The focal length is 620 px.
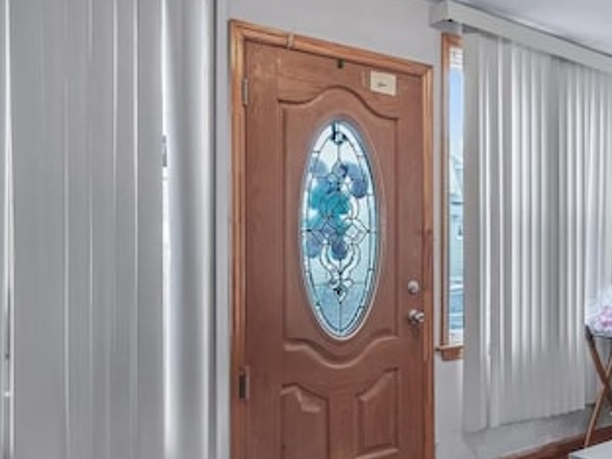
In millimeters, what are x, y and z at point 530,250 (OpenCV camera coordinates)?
(1211, 112, 3203)

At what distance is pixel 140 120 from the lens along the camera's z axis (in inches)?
88.7

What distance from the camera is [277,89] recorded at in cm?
258

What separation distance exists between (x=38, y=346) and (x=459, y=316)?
73.4 inches

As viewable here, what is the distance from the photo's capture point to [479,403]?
3.01 metres

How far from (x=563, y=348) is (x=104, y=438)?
244cm

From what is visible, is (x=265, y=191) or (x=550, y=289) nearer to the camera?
(x=265, y=191)

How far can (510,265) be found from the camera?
3.12 metres

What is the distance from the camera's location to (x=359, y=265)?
9.06ft

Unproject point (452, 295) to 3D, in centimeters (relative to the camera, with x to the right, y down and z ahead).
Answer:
(73, 33, 300)

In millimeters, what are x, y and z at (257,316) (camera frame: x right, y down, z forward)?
(-183, 354, 2508)

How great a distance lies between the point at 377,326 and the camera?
278 centimetres

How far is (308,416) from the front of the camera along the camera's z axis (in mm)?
2605

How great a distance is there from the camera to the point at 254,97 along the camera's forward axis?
2.53m

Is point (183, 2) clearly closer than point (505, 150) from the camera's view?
Yes

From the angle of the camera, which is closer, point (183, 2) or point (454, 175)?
point (183, 2)

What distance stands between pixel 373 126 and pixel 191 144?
871mm

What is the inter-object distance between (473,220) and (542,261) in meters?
0.56

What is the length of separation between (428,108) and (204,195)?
4.01 ft

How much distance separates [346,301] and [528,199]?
1.21 metres

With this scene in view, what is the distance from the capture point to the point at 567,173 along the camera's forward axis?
3.37 metres
